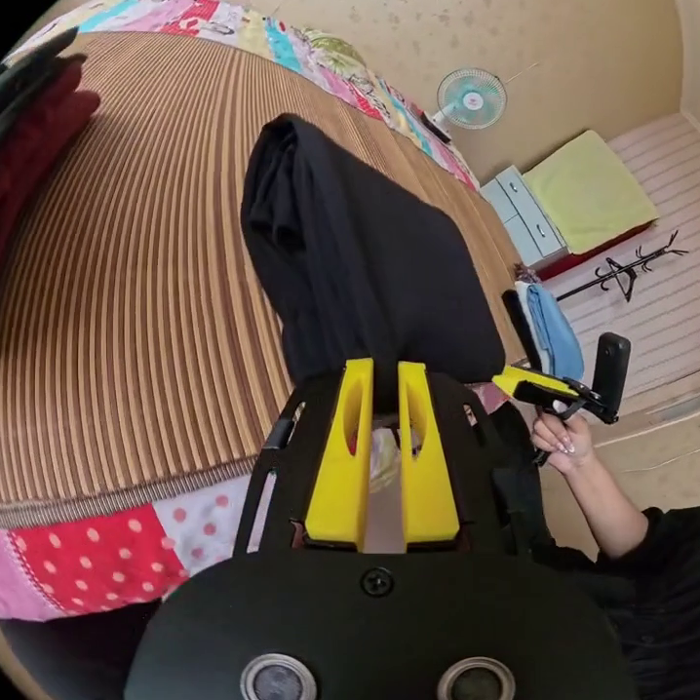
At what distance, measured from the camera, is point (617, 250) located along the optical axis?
1.64 meters

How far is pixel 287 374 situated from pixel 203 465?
10.6 centimetres

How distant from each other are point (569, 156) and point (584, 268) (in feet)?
3.60

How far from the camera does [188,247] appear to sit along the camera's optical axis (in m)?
0.23

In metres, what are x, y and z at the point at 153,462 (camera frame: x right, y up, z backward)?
(-0.135, -0.071, -0.152)

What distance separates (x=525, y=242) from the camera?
6.538ft

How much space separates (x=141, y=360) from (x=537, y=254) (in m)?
2.62

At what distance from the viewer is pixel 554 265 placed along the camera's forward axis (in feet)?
6.81

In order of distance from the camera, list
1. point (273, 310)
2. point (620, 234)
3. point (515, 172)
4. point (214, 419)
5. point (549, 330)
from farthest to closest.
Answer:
point (515, 172) → point (620, 234) → point (549, 330) → point (273, 310) → point (214, 419)

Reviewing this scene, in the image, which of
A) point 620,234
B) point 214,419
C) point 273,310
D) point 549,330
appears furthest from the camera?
point 620,234

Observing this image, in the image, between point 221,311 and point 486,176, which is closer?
point 221,311

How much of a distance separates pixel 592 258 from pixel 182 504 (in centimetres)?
306.7

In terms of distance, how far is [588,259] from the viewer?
189.3 cm

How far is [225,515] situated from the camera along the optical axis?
17.4 centimetres

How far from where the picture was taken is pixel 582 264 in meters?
1.95

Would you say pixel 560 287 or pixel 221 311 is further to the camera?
pixel 560 287

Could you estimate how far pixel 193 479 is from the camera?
165 mm

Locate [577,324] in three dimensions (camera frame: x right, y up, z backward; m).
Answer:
(2.231, 0.301, -2.123)

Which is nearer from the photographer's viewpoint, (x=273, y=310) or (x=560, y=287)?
(x=273, y=310)

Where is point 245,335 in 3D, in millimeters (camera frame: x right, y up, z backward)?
(-93, 13, -237)

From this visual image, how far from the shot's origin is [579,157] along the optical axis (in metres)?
1.55

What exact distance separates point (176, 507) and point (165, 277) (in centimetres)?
18.0

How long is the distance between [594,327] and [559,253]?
32.75 inches
